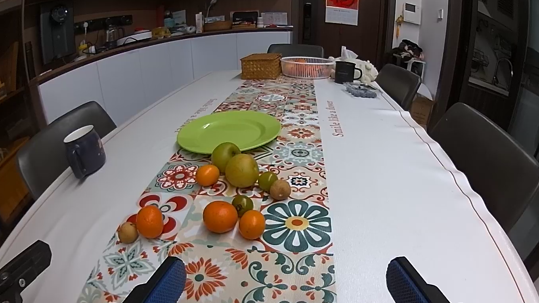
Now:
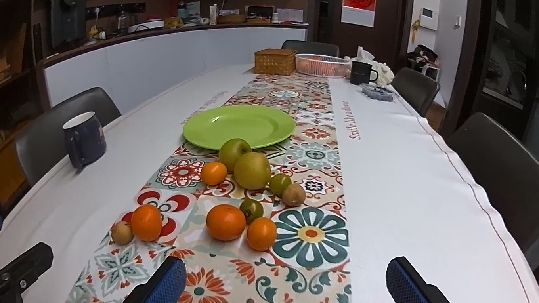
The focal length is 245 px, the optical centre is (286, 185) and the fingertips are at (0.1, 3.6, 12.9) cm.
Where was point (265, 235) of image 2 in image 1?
[255, 225]
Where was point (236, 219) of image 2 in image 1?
[229, 213]
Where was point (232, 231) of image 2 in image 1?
[226, 224]
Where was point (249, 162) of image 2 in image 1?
[238, 164]
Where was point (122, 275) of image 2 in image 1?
[130, 270]
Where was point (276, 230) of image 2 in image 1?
[264, 221]
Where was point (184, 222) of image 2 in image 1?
[183, 220]
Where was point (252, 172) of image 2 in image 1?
[241, 172]
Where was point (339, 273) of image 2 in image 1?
[322, 256]
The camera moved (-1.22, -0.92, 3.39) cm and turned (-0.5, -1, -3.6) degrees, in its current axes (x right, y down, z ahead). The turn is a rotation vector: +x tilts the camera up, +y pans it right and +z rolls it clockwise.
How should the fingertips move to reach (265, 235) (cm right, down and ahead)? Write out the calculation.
Same point in image 1: (255, 225)
Lens distortion: small
Without the rotation = (255, 225) rotated by (0.5, 1, 3.6) degrees = (257, 221)
Disparity in y = 221 − 235 = -14 px
Pixels from centre = 221 − 185 = 36 px
Depth = (focal length × move down − pixels from centre × move ahead) / disparity = (245 × (-0.92) − 36 × 3.39) / (-14) = (-225.4 − 122.04) / (-14) = -347.44 / (-14) = 24.8 cm
Right of the camera = (x − centre x) × depth / focal length = (265 − 286) × 24.8 / 245 = -2.1 cm
Down from the camera = (y − centre y) × depth / focal length = (235 − 185) × 24.8 / 245 = 5.1 cm
Offset = (right, down, depth) − fingertips = (-2.1, 5.1, 24.8) − (0.1, 3.6, 12.9) = (-2.2, 1.5, 11.9) cm
Is that point where the fingertips would close? no
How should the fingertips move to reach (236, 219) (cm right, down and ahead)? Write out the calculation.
Same point in image 1: (229, 213)
Lens distortion: too large to triangulate
Estimated depth ≈ 24.8 cm
Right of the camera ≈ -5.2 cm
Down from the camera ≈ 3.5 cm
Offset = (right, down, depth) − fingertips = (-5.2, 3.5, 24.8) − (0.1, 3.6, 12.9) = (-5.3, -0.1, 11.9) cm
Is that point where the fingertips would close? no
